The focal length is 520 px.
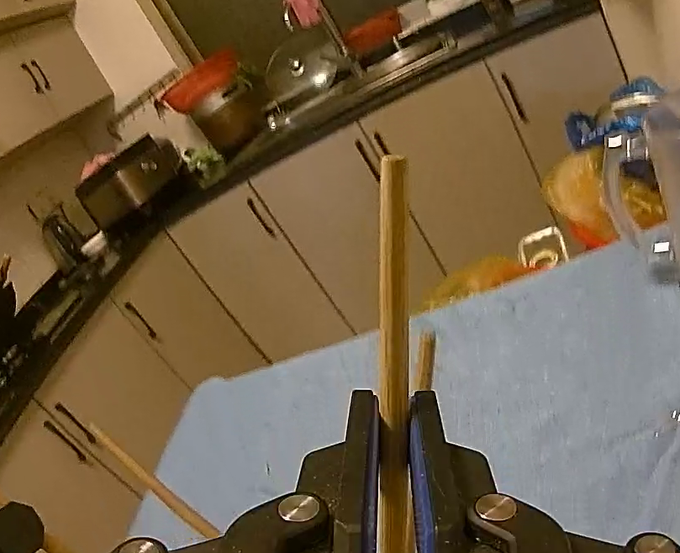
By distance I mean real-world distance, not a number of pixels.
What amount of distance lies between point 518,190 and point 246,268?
2.825ft

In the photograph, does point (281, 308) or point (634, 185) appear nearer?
point (634, 185)

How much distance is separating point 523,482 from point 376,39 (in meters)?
1.659

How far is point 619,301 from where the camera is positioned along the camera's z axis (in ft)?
1.239

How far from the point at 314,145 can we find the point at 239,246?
0.415 m

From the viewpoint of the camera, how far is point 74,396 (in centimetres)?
108.1

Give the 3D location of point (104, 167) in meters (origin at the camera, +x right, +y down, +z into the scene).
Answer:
(-0.735, -0.332, 1.461)

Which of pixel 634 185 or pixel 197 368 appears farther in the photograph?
pixel 197 368

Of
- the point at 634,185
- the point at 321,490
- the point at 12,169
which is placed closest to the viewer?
the point at 321,490

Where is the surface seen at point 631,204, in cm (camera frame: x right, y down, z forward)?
(42.8, -10.6, 66.9)

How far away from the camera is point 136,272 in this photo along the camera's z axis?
4.639 ft

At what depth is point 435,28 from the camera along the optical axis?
5.143ft

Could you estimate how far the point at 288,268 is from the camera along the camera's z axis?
160.7 centimetres

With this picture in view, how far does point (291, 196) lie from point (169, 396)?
66.3 centimetres

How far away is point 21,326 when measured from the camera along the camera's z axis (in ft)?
4.100

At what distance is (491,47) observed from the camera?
1.149 metres

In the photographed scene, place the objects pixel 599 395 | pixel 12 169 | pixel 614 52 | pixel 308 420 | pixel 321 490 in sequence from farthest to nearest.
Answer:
1. pixel 12 169
2. pixel 614 52
3. pixel 308 420
4. pixel 599 395
5. pixel 321 490

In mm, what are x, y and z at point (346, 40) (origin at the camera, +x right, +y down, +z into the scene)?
(12, -813, 1656)

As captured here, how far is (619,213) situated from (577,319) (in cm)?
9.6

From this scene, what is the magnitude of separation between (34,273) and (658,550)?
1.967m

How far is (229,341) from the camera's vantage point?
1697 mm

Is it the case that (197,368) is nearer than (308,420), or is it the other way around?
(308,420)

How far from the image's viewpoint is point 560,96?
117.9cm
